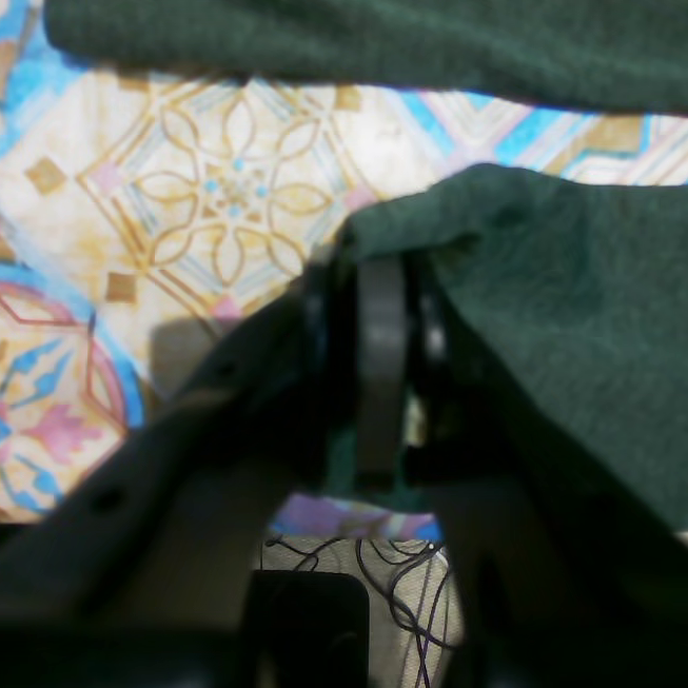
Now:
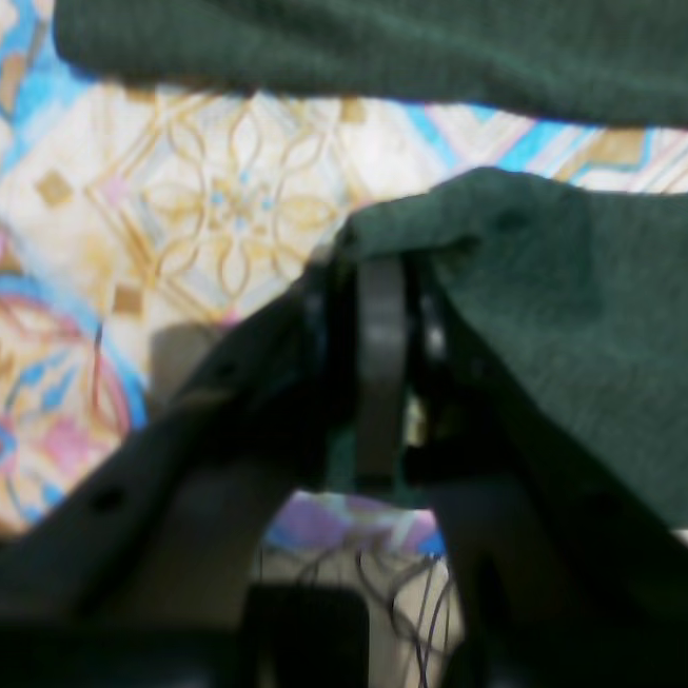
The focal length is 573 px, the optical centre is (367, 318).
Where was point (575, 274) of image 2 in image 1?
[571, 262]
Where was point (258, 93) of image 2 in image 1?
[252, 80]
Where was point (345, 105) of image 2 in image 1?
[339, 92]
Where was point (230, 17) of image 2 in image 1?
[223, 2]
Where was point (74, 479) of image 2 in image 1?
[71, 473]
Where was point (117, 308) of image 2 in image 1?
[110, 295]
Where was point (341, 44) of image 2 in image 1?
[336, 30]
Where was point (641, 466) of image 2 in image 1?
[637, 455]
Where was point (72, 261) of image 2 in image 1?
[64, 249]
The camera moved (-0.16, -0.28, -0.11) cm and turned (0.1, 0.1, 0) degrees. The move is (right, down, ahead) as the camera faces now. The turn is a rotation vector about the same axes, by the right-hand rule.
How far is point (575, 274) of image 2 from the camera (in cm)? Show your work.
Same point in image 1: (571, 262)
Lens distortion: small
With the camera's turn undone = (571, 262) rotated by (-0.1, -0.1, 0) degrees = (570, 263)
Disparity in y = 263 - 274 = -11 px
Pixels from centre = 263 - 318 = -55 px
Depth = (focal length * move down - pixels from centre * move ahead) / disparity = (573 * (-0.28) - (-55) * (-0.11)) / (-11) = (-160.44 - 6.05) / (-11) = -166.49 / (-11) = 15.1 cm
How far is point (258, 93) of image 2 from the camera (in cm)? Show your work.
Same point in image 1: (252, 80)
Lens distortion: small
With the camera's turn undone = (252, 80) rotated by (-0.1, -0.1, 0) degrees = (251, 81)
Disparity in y = 81 - 93 = -12 px
Pixels from centre = 81 - 318 = -237 px
Depth = (focal length * move down - pixels from centre * move ahead) / disparity = (573 * (-0.28) - (-237) * (-0.11)) / (-12) = (-160.44 - 26.07) / (-12) = -186.51 / (-12) = 15.5 cm
